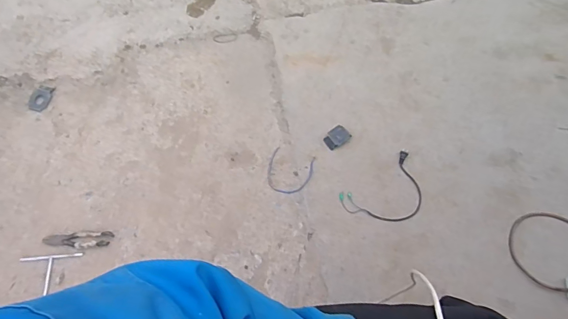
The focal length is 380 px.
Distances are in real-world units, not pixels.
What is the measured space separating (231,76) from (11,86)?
2.720ft

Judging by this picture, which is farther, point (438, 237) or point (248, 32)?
point (248, 32)

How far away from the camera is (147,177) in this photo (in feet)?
4.03

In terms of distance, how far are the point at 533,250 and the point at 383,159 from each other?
1.619 ft

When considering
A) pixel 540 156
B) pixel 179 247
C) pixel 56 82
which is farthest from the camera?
pixel 56 82

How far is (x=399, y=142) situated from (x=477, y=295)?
0.50 metres

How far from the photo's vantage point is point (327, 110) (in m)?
1.31

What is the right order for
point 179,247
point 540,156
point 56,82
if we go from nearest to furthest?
1. point 179,247
2. point 540,156
3. point 56,82

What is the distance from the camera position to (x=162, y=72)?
1.40 m

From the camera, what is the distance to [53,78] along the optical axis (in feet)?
4.59

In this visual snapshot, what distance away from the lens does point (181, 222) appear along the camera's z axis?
1.15 m

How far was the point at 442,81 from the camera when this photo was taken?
1.36 m

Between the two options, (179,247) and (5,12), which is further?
(5,12)

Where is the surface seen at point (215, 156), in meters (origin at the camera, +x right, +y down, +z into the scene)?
(-0.227, -0.010, 1.239)

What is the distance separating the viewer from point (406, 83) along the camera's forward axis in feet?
4.54

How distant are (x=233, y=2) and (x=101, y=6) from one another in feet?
1.83

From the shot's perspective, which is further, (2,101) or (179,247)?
(2,101)

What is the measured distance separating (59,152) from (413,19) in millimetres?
1417

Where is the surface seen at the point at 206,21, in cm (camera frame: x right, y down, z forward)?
(-31.3, -55.7, 150.1)

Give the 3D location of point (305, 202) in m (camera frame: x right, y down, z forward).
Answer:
(0.066, 0.132, 1.169)

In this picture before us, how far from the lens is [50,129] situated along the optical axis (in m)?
1.30

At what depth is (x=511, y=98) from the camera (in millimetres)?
1347

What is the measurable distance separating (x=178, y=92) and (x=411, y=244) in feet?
3.08
